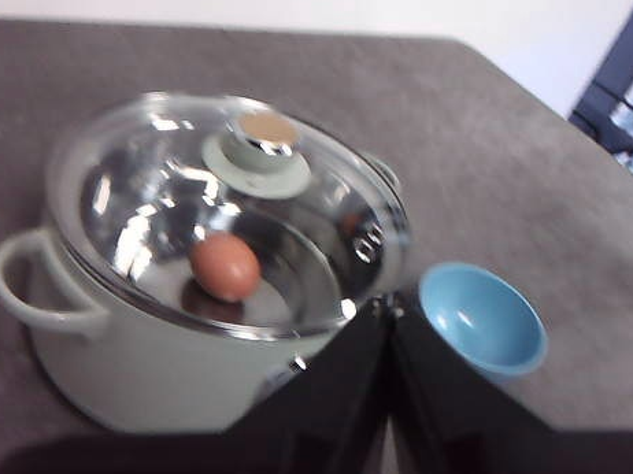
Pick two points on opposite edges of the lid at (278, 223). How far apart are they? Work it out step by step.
Physical span ~ 23.6 cm
Endpoints: (48, 181), (405, 247)
Span in the image = sqrt((405 - 48)**2 + (247 - 181)**2) = 363 px
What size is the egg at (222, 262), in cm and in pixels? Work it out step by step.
Physical span ~ 5.5 cm
Endpoints: (205, 239), (247, 297)
Span in the image = sqrt((247 - 205)**2 + (297 - 239)**2) = 72 px
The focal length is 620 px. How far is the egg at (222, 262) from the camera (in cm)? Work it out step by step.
Depth = focal length * physical span / span in the image = 620 * 5.5 / 72 = 47.4 cm
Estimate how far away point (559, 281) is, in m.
0.716
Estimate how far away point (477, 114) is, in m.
1.002
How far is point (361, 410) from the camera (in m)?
0.092
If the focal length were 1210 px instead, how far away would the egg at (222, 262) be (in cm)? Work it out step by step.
Depth = focal length * physical span / span in the image = 1210 * 5.5 / 72 = 92.4 cm
